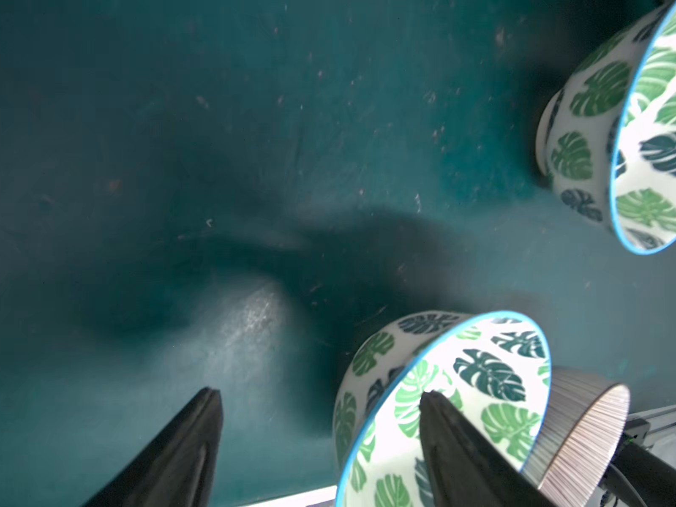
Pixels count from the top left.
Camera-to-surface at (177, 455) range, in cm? 6.5 centimeters
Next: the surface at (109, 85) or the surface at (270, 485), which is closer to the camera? the surface at (109, 85)
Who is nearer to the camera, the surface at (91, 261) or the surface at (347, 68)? the surface at (91, 261)
